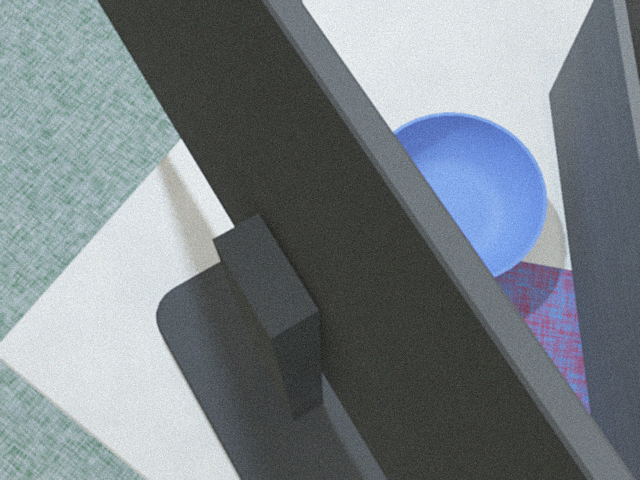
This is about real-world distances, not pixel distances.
Question: Tell me how far it is between the point at column 180, row 354 and the point at column 579, row 387.
Answer: They're about 302 millimeters apart.

Question: Would the point at column 180, row 354 be more than 400 millimeters from the camera in this shot? Reply YES or NO.
Answer: YES

Question: The point at column 314, row 379 nearer to the lens than the point at column 26, row 114? Reply YES or NO.
Answer: YES

Question: Say the depth of the point at column 579, row 387.
Answer: It's roughly 664 millimeters from the lens.

Question: Say which is more distant from the camera: the point at column 577, row 351 or the point at column 627, row 390.
Answer: That's the point at column 577, row 351.

Question: Find the depth of the point at column 494, row 27.
Answer: The camera is 771 millimeters from the point at column 494, row 27.

